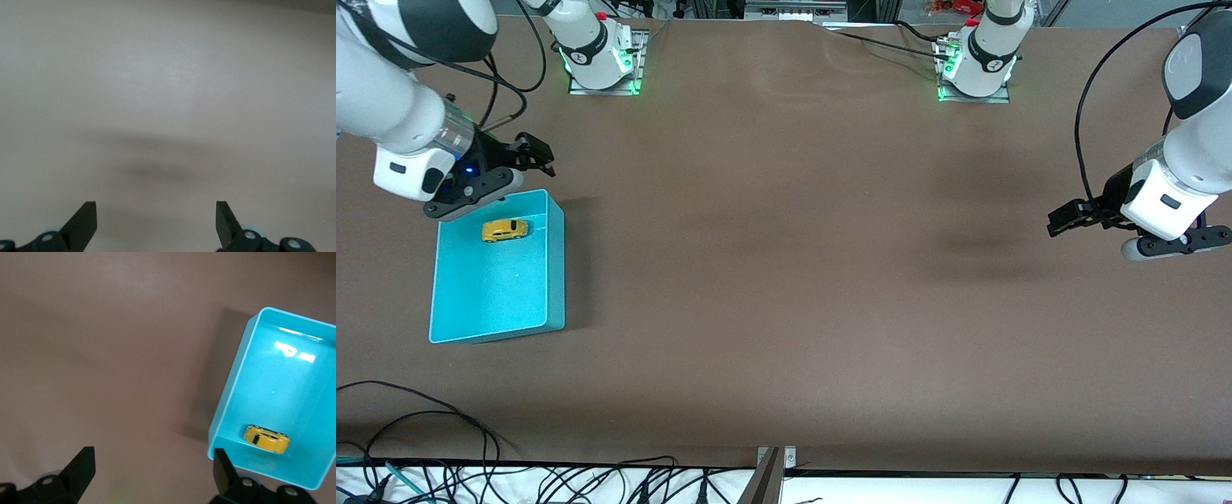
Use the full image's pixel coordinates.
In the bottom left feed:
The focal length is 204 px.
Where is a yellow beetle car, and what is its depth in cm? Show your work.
Location: (267, 439)
Edge pixels: (245, 433), (287, 446)
Size in the image = √((287 - 245)² + (446 - 433)²) = 44 px
Actual size ≈ 10.3 cm
Depth = focal length · actual size / size in the image = 204 · 10.3 / 44 = 47.8 cm
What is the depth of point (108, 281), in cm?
47.0
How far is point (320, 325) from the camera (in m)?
0.365
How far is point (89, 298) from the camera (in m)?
0.483
